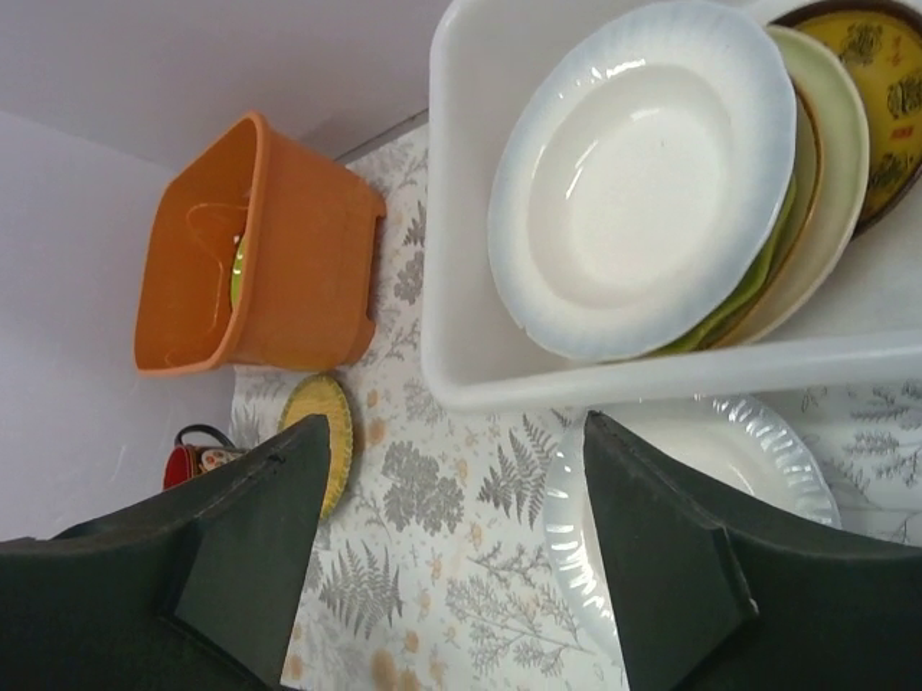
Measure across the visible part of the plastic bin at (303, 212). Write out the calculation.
Physical span ≈ 23.7 cm
Edges: (252, 363), (272, 129)
Span in pixels = √((272 − 252)² + (363 − 129)²) = 235 px
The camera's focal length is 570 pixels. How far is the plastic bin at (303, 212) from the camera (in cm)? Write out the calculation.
Distance = focal length × physical span / span in pixels = 570 × 23.7 / 235 = 57.5 cm
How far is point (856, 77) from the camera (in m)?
0.306
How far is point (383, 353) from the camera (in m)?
0.636
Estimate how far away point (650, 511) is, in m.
0.098
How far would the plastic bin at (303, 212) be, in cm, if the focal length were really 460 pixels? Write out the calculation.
Distance = focal length × physical span / span in pixels = 460 × 23.7 / 235 = 46.4 cm
